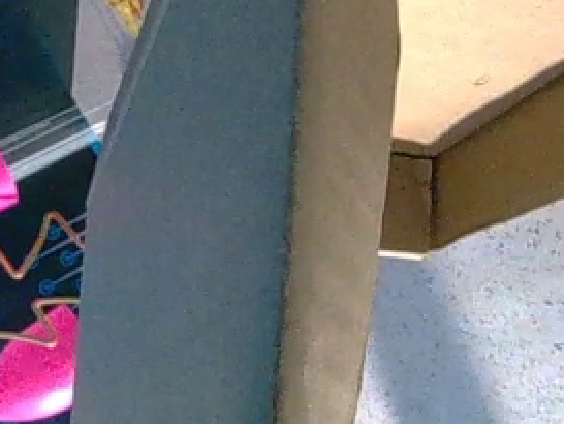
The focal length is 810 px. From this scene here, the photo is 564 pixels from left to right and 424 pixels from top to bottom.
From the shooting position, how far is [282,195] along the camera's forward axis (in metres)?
0.09

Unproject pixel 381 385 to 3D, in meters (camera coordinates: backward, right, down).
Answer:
(-0.606, 0.074, 0.130)

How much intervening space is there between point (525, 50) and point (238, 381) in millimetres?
234

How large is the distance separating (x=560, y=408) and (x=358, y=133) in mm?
359

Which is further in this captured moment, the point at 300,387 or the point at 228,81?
the point at 228,81

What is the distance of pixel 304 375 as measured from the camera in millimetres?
88

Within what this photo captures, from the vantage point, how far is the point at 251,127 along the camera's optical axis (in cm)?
10.3

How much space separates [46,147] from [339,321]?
0.90m

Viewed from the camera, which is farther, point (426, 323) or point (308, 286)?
point (426, 323)

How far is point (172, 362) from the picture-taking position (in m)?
0.13

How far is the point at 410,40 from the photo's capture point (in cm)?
29.4

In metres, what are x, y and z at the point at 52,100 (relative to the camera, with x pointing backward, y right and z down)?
(-0.925, -0.265, -0.129)

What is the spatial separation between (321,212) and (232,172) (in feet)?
0.05

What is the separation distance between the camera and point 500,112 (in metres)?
0.34

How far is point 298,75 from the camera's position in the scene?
0.303ft

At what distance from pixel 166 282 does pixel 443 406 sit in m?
0.44

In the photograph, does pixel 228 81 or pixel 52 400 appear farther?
pixel 52 400

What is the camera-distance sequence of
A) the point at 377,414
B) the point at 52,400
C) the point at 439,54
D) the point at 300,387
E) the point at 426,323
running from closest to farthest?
the point at 300,387, the point at 439,54, the point at 426,323, the point at 377,414, the point at 52,400

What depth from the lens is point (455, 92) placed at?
332mm

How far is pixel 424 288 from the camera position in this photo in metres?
0.49

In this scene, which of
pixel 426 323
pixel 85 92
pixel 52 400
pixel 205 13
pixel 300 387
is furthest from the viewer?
pixel 85 92

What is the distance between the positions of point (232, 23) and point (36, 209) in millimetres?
901

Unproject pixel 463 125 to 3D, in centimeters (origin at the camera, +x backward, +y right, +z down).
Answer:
(-35.9, 8.0, -3.8)
